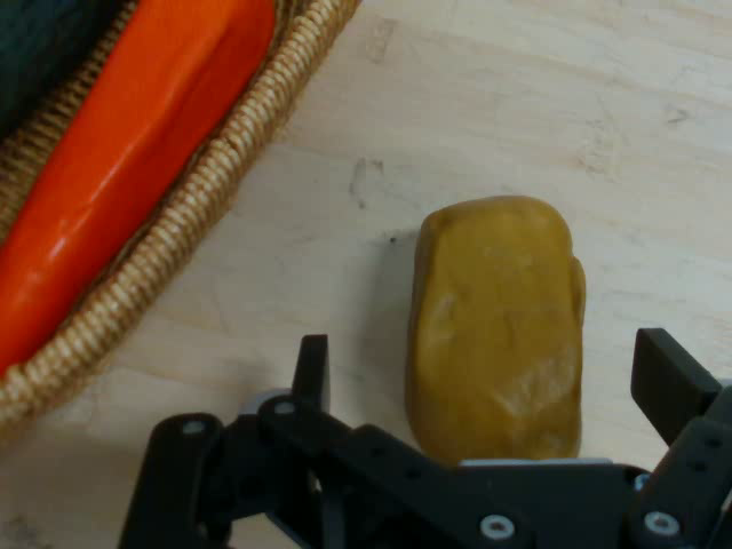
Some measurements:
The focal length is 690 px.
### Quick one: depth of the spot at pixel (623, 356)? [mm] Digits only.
233

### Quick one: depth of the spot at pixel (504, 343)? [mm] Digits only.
192

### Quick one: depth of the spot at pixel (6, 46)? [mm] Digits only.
217

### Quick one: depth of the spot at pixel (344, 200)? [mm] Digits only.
249

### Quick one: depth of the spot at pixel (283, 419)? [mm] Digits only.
134

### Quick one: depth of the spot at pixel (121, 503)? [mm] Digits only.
208

